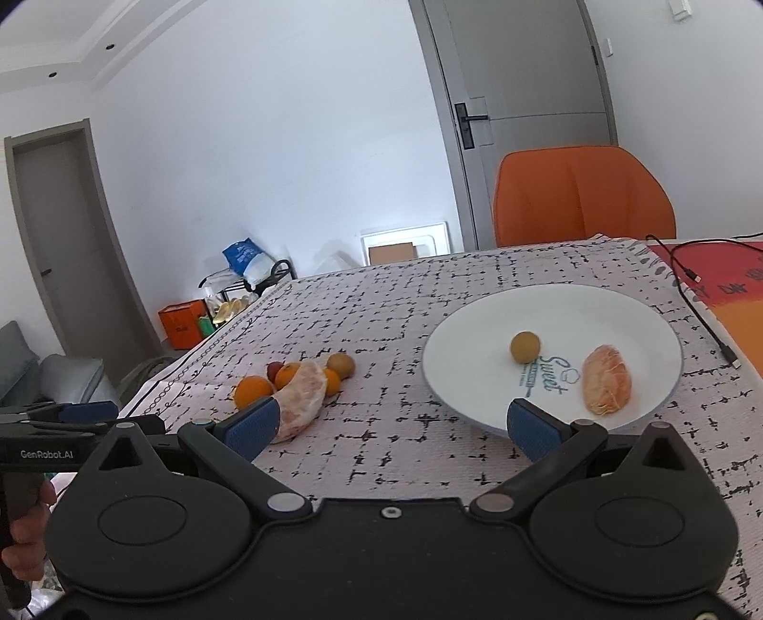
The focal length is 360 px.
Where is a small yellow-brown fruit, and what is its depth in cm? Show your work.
Pixel: (525, 345)
Edge pixels: (525, 331), (525, 363)
Size in pixels = 363 - 331 = 32 px
True size ≈ 2.7 cm
Distance from the camera = focal length × true size / size in pixels = 360 × 2.7 / 32 = 30.4 cm
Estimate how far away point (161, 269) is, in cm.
229.6
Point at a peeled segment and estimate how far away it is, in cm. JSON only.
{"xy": [300, 401], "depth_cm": 28.0}
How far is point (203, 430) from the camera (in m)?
0.08
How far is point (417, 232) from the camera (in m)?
1.81
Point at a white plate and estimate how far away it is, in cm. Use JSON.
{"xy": [472, 373], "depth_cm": 28.1}
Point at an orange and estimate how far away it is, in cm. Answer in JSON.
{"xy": [250, 388], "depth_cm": 29.6}
